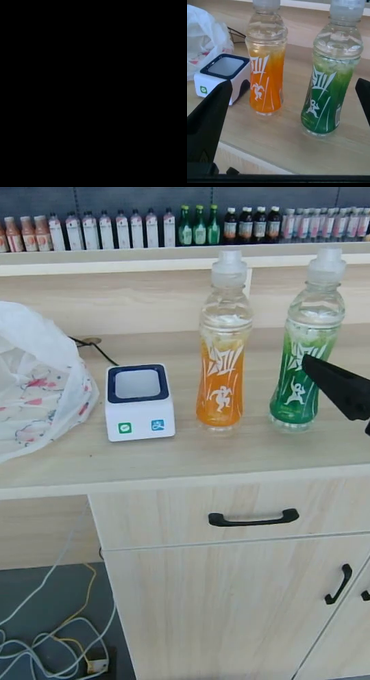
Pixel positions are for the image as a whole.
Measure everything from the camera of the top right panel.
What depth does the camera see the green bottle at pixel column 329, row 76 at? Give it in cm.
23.2 cm.
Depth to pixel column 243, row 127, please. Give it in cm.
32.1 cm.
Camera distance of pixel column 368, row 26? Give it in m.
0.522 m.
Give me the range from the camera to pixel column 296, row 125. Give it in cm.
32.9 cm.
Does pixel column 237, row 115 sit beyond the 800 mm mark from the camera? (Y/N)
N.
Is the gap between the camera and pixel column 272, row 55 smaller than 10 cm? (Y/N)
N.
